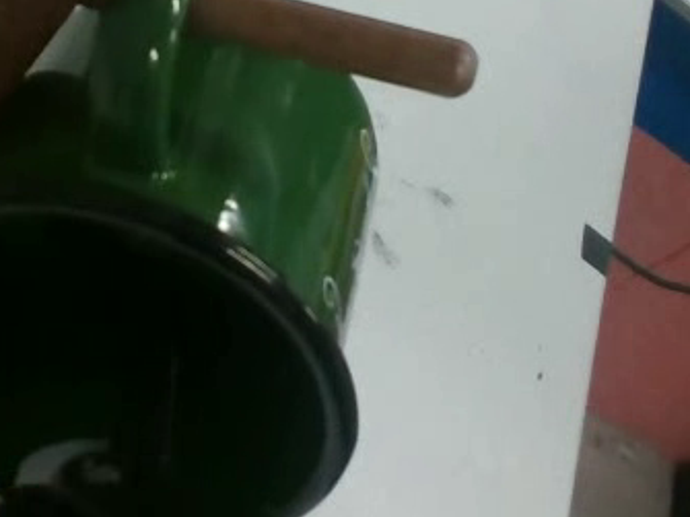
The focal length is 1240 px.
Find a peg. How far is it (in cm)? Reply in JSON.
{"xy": [342, 50], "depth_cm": 19.8}
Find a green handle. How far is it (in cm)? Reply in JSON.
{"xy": [159, 15], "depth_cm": 19.7}
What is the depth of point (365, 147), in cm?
25.5
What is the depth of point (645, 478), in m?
1.321
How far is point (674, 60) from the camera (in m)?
0.944
